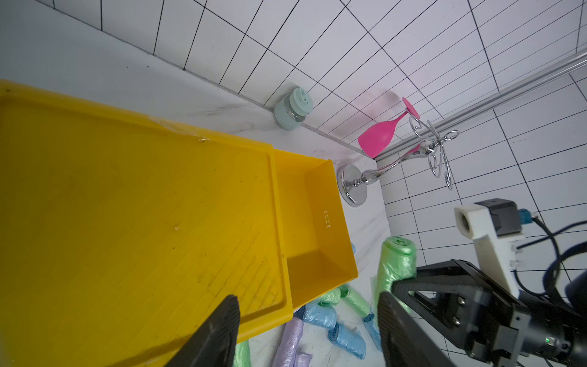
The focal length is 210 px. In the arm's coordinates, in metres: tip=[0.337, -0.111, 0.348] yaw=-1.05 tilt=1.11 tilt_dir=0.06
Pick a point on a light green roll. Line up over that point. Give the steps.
Light green roll: pixel (241, 350)
Going straight down, the gripper lands at: (213, 298)
Gap right in the image ≈ 0.128 m
Gap up in the image ≈ -0.075 m
Image right, in the arm's axes = (cos(yaw), sin(yaw)) = (cos(-1.05), sin(-1.05)) = (0.498, -0.867)
Image up, in the arm's axes = (-sin(yaw), cos(yaw)) = (0.867, 0.498)
Move = gap right · image right + gap up · image up = 0.128 · (0.498, -0.867) + (-0.075) · (0.867, 0.498) = (-0.001, -0.148) m
Goal = tip + move = (0.337, -0.111) + (-0.001, -0.148) = (0.336, -0.259) m
Distance to move = √((-0.001)² + (-0.148)²) = 0.148 m
Lined up before the move (within 0.02 m)? 0.148 ≥ 0.02, so no
